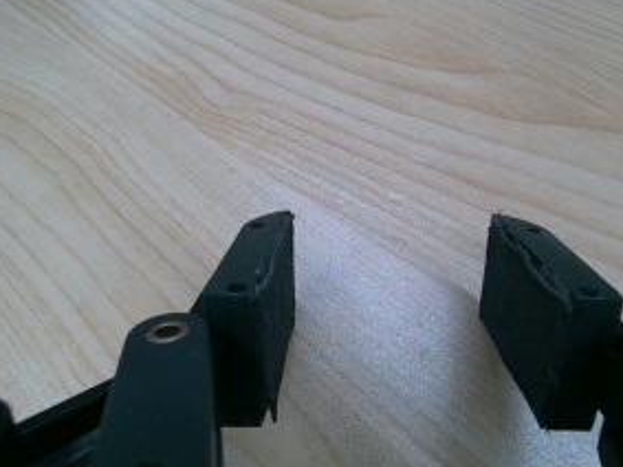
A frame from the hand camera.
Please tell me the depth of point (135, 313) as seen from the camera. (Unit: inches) Around 4.4 in.
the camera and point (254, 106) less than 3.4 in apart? Nope.
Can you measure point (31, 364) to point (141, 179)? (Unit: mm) Around 53 mm.
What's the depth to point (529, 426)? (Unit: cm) Around 9.1 cm.
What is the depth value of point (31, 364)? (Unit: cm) Around 10.6 cm.
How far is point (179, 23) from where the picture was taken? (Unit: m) Around 0.179 m.
